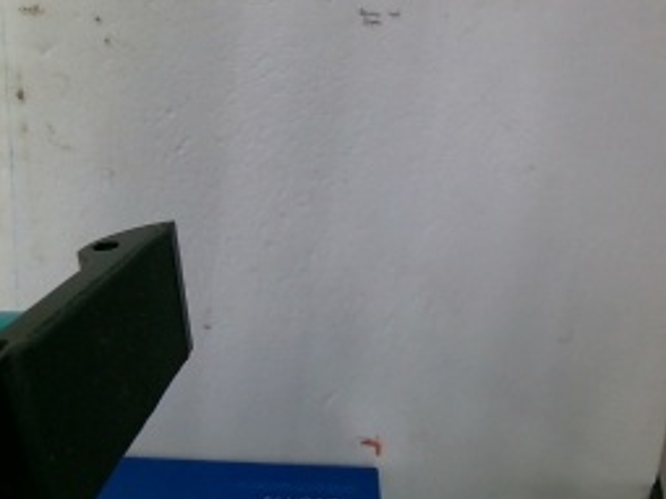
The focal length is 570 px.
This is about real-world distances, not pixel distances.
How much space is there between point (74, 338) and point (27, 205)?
0.19m

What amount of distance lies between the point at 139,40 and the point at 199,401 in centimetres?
15.2

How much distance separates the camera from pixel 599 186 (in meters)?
0.24

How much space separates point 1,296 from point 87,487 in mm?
205

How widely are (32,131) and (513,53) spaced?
7.61 inches

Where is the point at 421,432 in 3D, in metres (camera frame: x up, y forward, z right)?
(-0.085, 0.264, 0.042)

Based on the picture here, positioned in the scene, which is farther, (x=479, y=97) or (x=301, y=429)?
(x=301, y=429)

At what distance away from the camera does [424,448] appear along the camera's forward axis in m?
0.27

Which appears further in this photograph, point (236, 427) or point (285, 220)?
point (236, 427)

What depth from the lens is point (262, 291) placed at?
9.79 inches

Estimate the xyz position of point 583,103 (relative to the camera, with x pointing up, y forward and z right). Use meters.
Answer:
(0.062, 0.227, 0.106)

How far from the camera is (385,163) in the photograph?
9.25 inches

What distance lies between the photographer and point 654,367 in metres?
0.26

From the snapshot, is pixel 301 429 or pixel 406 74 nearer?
pixel 406 74

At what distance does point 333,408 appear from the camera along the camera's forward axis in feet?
0.86

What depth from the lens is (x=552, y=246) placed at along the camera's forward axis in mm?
242

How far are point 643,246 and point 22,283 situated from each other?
0.27 m

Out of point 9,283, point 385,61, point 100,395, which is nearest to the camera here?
point 100,395

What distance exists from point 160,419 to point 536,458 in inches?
6.90

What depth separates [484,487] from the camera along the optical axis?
271mm

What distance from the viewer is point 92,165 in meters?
0.24

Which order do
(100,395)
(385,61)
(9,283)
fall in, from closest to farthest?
1. (100,395)
2. (385,61)
3. (9,283)

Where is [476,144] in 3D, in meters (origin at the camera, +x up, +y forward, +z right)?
(0.044, 0.232, 0.061)
